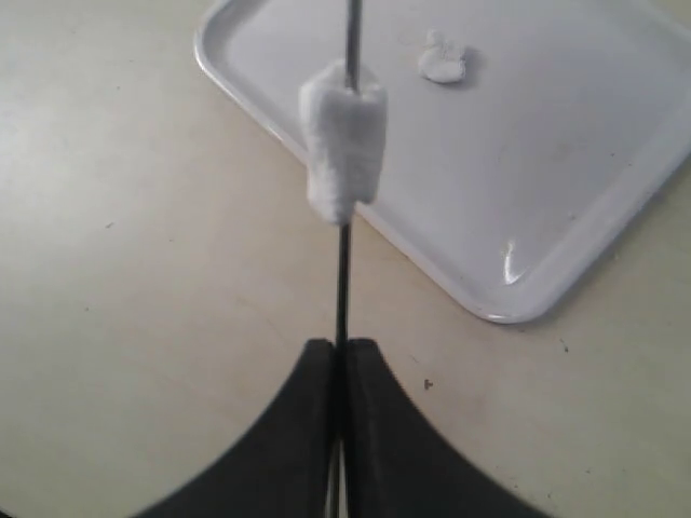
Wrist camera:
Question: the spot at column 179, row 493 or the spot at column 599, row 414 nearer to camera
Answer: the spot at column 179, row 493

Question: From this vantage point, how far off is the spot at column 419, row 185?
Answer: approximately 29.7 centimeters

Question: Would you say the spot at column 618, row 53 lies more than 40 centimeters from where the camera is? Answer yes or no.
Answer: no

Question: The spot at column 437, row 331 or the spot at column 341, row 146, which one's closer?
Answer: the spot at column 341, row 146

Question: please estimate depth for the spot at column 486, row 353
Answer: approximately 27.3 centimeters

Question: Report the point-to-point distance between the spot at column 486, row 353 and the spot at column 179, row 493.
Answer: approximately 23.2 centimeters

